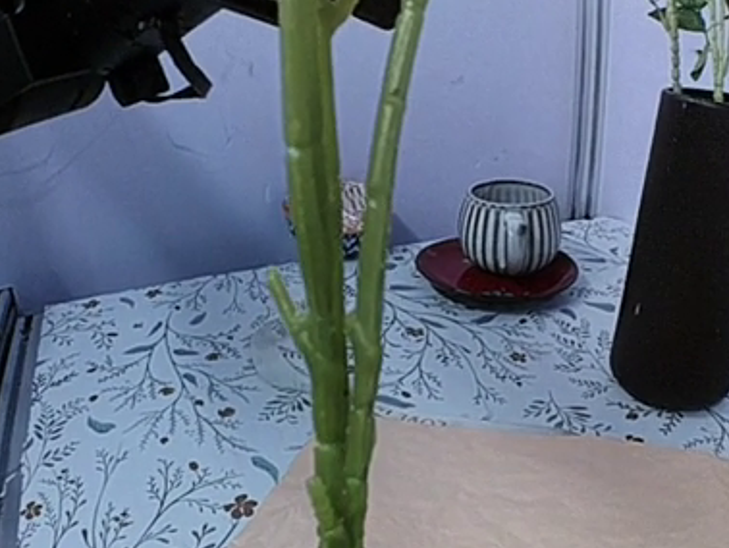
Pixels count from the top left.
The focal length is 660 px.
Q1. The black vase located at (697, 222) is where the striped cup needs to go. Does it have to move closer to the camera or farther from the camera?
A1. closer

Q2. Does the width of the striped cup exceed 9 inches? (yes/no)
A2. No

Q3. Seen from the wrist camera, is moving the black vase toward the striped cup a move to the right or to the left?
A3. left

